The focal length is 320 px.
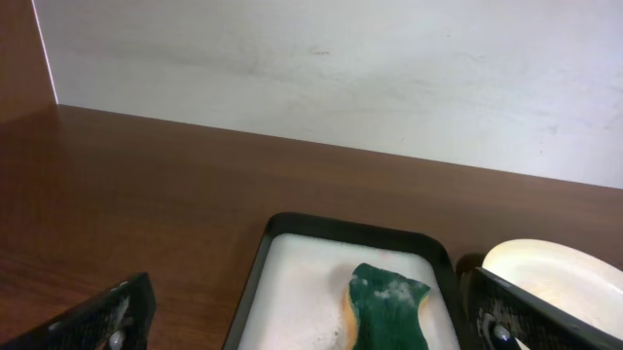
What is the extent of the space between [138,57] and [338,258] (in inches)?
20.20

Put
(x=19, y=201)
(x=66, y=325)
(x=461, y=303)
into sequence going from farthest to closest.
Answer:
(x=19, y=201)
(x=461, y=303)
(x=66, y=325)

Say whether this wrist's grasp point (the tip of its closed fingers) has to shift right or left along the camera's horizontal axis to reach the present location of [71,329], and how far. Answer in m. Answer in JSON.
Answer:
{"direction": "left", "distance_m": 0.049}

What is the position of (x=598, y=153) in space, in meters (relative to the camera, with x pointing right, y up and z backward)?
(0.496, 0.039, -0.544)

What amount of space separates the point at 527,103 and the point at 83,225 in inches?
25.75

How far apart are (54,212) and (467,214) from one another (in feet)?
1.69

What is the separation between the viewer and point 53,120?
555 millimetres

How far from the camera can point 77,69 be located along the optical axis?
59.2 cm

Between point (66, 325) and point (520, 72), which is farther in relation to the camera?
point (520, 72)

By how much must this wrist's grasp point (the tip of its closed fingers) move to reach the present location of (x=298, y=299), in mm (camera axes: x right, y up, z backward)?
(-12, -77, -185)

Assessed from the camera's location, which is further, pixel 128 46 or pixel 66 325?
pixel 128 46

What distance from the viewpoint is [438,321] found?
0.28 meters

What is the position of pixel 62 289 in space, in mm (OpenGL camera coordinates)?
(-216, -98, -269)

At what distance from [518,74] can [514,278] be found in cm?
34.4

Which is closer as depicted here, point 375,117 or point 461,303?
point 461,303

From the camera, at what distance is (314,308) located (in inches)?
10.79

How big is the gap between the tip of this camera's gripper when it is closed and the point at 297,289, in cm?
20.9

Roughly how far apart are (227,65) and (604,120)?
64.3cm

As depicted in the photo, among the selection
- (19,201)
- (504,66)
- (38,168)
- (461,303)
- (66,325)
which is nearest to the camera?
(66,325)

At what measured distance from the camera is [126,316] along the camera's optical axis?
0.08 metres

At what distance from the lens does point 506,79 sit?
50.6 centimetres

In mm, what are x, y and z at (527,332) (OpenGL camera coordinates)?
(47, -35, -68)

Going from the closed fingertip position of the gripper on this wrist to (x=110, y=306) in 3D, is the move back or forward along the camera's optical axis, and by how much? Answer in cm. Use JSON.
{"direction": "back", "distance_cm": 1.9}

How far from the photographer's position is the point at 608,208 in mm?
498

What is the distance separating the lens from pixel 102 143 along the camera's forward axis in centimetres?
49.9

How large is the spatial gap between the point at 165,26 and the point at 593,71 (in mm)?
694

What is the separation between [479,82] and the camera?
0.51 metres
